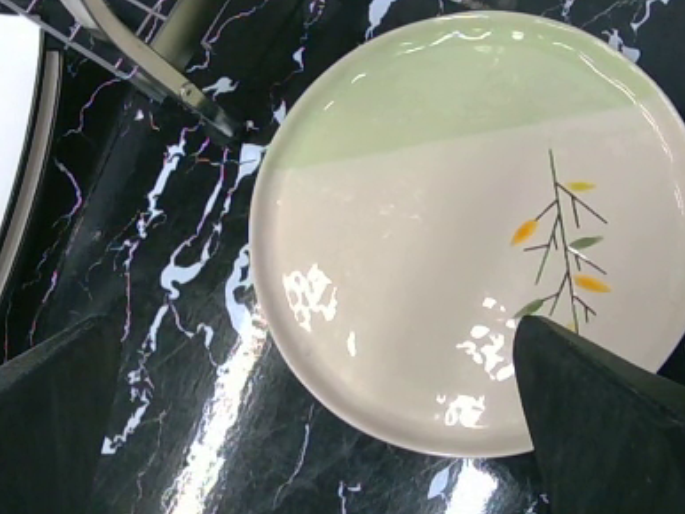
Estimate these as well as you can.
* **3D dist the spot at pixel (128, 497) to the spot at pixel (373, 147) (centimetres):** 22
* **3D dist the spot at pixel (185, 330) to the spot at pixel (485, 257) (centimetres):** 16
* **3D dist the spot at pixel (611, 378) to the spot at pixel (497, 498) (centimetres):** 23
* **the spot at pixel (128, 497) camera depth (centimetres):** 37
* **distance camera to the spot at pixel (185, 330) (centimetres):** 37
